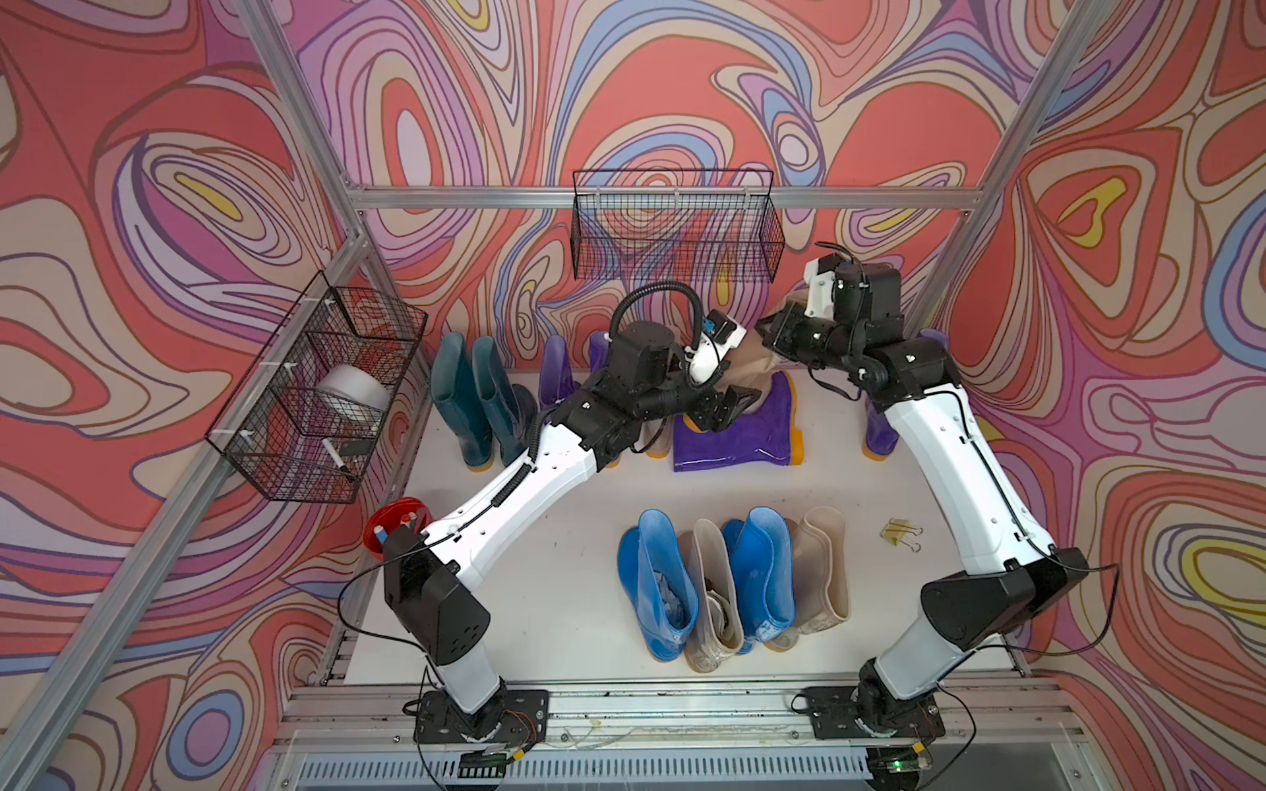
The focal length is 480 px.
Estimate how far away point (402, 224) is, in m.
0.957
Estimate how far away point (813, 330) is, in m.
0.614
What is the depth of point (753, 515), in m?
0.678
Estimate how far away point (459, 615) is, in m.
0.438
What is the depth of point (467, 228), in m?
0.976
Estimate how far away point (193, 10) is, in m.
0.609
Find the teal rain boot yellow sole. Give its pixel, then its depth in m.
(459, 403), 0.834 m
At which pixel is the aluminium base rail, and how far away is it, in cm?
(676, 737), 74.0 cm
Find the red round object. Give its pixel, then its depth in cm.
(389, 516), 82.3 cm
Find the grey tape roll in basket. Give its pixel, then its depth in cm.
(346, 388), 74.5 cm
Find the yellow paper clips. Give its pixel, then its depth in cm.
(891, 533), 93.5 cm
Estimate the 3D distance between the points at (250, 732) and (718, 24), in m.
1.261
